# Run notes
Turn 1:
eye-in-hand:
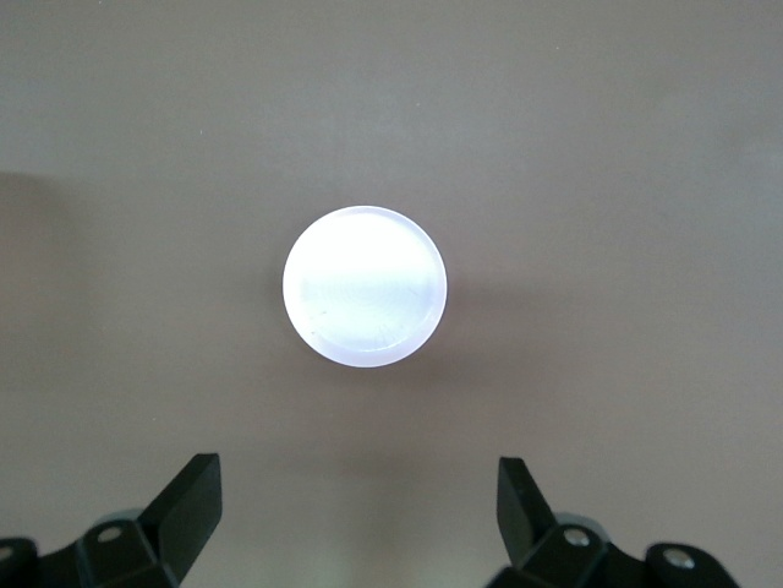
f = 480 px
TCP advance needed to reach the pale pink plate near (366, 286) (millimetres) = 393
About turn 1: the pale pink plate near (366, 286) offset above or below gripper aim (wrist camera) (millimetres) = 26 up
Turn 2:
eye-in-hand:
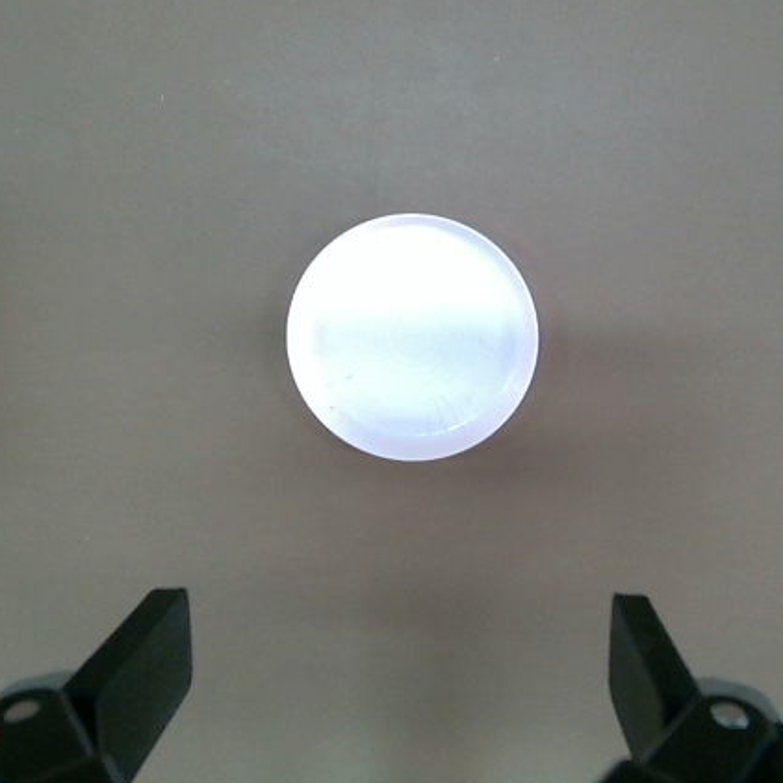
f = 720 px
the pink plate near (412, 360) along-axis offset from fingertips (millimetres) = 388
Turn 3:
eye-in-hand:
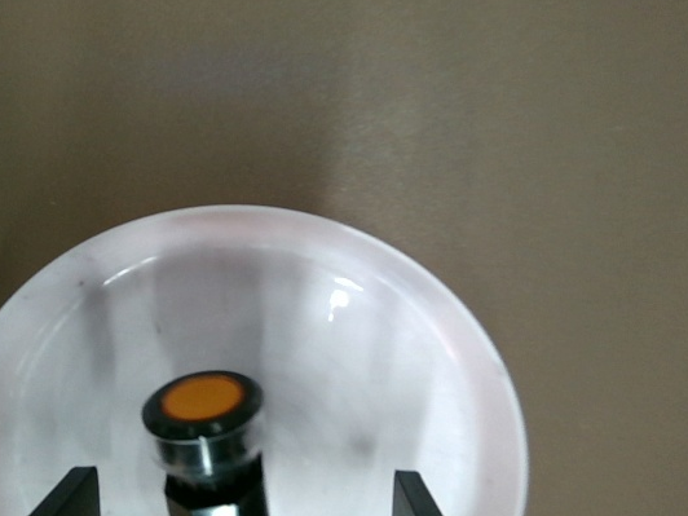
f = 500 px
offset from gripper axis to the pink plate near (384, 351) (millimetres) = 44 to the right, 43 up
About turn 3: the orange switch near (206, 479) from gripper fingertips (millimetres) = 32
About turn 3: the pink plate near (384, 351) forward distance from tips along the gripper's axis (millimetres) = 5
